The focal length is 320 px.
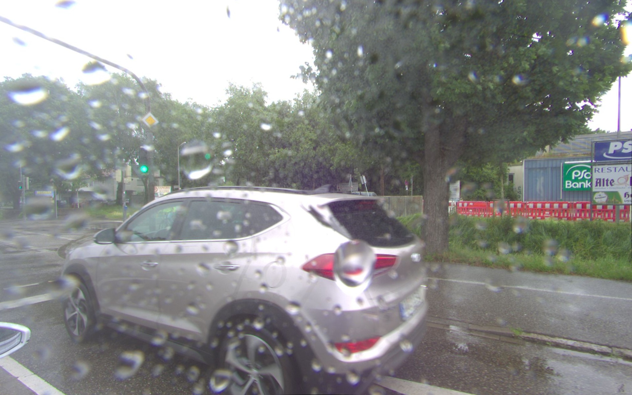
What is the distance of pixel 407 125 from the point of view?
722cm

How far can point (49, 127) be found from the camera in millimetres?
33666

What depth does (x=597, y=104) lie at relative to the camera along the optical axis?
20.5 feet

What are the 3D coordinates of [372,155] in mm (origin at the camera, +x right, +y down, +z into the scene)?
(1390, -1145, 8031)

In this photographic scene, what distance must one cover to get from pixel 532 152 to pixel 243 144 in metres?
47.8

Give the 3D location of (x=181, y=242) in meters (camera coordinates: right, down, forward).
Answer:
(-1.19, 0.33, 2.85)

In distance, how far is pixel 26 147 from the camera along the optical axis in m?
33.8

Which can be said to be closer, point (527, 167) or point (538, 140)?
point (538, 140)

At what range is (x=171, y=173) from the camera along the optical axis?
44.7m

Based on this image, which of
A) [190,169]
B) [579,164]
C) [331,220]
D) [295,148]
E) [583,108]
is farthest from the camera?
[295,148]

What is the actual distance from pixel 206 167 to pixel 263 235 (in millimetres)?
41000

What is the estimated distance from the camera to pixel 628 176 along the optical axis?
468 inches

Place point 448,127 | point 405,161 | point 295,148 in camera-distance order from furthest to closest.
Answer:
1. point 295,148
2. point 405,161
3. point 448,127

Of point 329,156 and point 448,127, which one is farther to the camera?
point 329,156

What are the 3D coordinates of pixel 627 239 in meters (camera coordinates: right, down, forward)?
(10.19, 1.13, 10.58)

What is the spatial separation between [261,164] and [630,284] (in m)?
46.0

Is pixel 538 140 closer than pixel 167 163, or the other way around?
pixel 538 140

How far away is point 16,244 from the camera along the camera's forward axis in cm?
1138

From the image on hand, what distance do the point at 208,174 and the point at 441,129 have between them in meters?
35.8

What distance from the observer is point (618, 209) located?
41.9ft

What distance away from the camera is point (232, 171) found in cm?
5273

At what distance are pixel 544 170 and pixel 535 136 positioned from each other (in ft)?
76.4

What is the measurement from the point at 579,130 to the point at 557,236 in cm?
675
